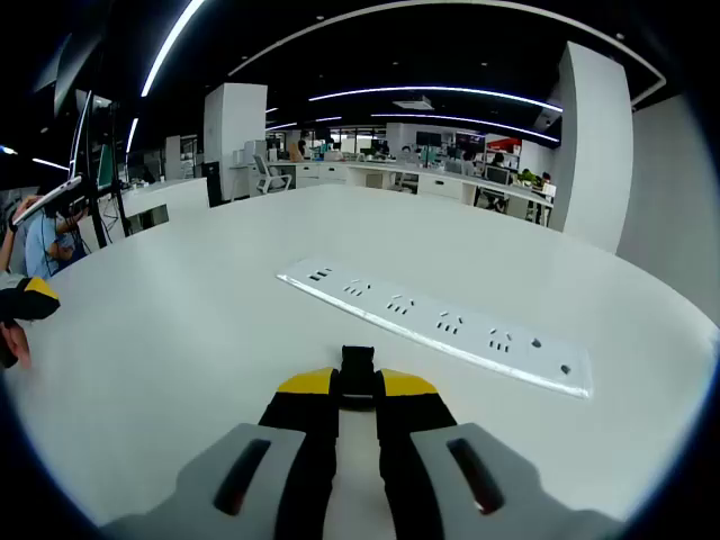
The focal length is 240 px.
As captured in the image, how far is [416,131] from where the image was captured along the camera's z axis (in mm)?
4511

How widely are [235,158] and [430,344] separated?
14.790ft

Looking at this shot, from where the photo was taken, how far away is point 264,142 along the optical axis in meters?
3.14

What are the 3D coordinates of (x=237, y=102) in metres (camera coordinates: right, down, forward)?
(-2.291, -3.139, 3.242)

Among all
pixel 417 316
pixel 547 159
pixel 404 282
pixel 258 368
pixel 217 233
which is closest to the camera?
pixel 258 368

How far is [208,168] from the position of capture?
11.705 feet

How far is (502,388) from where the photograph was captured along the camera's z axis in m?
0.11

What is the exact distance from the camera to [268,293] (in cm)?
19.8

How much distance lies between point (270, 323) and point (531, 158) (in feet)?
19.71

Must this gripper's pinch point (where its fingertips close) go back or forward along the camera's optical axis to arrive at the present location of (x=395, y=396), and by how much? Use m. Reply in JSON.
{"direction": "back", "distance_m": 0.046}

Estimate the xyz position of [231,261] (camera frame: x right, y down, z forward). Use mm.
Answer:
(-149, -8, 249)

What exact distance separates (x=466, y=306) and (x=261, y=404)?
0.17 metres

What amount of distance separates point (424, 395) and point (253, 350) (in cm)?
11.0

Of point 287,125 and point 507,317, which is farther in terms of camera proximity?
point 287,125

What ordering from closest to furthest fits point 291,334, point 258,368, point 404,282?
point 258,368, point 291,334, point 404,282

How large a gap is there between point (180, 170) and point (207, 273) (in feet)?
18.99

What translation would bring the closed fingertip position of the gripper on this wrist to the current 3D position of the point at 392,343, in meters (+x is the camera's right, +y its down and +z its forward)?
(0.011, -0.005, 0.024)

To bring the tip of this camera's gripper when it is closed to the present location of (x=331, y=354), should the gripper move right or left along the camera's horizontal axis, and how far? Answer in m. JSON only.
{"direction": "left", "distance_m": 0.029}

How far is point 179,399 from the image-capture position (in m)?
0.09

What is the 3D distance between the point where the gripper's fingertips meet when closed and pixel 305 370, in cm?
4.3

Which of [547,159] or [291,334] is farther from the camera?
[547,159]

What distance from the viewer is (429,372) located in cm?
12.9

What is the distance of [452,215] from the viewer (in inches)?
18.92

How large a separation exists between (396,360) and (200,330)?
0.473 feet

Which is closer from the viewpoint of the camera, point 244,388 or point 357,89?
point 244,388

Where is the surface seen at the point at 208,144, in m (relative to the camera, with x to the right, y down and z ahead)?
(-3.011, -2.488, 3.575)

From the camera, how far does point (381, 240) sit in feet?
1.05
